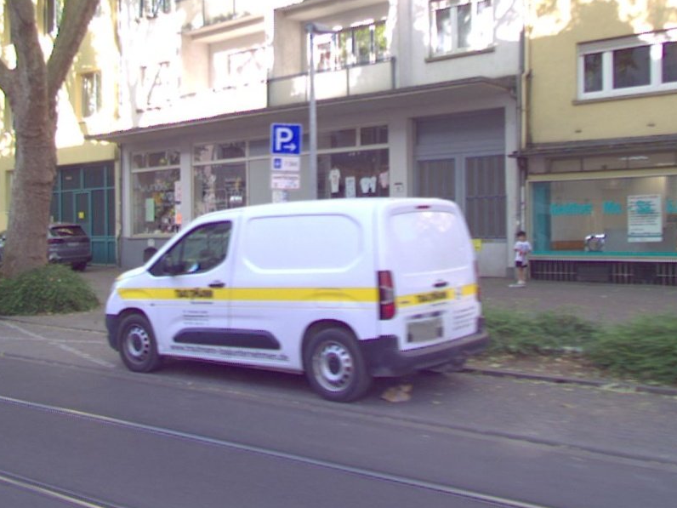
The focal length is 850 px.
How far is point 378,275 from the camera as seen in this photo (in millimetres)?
7275

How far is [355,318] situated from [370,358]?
0.36 m

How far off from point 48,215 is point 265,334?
942 cm

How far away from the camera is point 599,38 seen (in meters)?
19.6

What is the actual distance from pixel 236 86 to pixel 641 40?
1348 centimetres

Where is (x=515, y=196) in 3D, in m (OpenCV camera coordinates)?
(4.18, -1.35, 20.67)

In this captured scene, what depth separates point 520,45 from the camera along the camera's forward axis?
20.8m

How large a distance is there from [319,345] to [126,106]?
24590 mm

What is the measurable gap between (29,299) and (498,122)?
474 inches

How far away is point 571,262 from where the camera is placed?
1982cm

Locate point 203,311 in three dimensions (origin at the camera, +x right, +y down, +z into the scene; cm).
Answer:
(-136, 56, 848)

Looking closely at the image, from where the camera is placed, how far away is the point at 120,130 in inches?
1196

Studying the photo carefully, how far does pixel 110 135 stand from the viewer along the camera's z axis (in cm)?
3066

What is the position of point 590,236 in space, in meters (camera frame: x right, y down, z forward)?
(6.66, -0.48, 23.27)

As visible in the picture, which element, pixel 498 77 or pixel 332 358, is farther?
pixel 498 77

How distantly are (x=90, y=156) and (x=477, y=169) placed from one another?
16.2 m

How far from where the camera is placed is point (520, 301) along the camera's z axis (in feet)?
34.9

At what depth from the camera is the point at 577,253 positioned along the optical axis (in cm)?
2269

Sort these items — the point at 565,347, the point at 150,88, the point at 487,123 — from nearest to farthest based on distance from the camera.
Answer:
the point at 565,347
the point at 487,123
the point at 150,88

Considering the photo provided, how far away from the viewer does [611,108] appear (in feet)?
63.8

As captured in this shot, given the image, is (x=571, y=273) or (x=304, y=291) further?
(x=571, y=273)

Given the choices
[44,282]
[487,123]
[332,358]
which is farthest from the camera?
[487,123]

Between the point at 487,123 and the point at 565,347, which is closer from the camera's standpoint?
the point at 565,347
